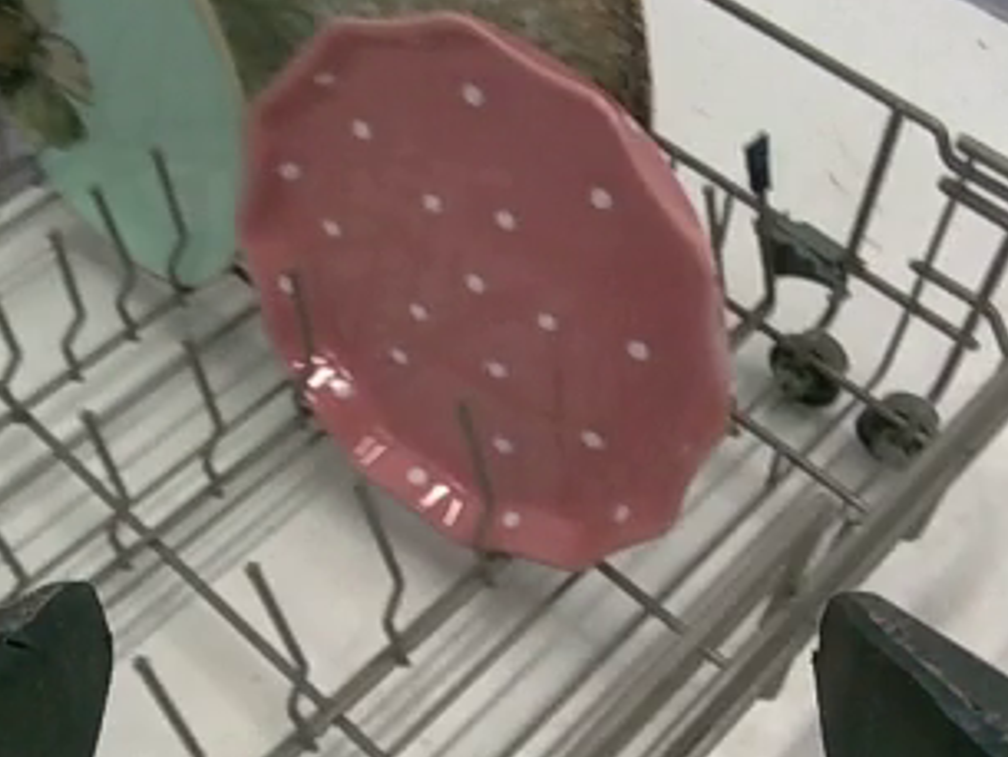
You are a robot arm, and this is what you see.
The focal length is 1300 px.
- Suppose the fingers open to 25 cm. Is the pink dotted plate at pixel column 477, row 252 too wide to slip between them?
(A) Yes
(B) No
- (B) No
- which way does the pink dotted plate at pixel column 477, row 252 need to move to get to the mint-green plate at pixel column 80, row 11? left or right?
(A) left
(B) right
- (A) left
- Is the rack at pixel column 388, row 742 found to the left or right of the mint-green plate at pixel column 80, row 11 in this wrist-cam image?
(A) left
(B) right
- (B) right
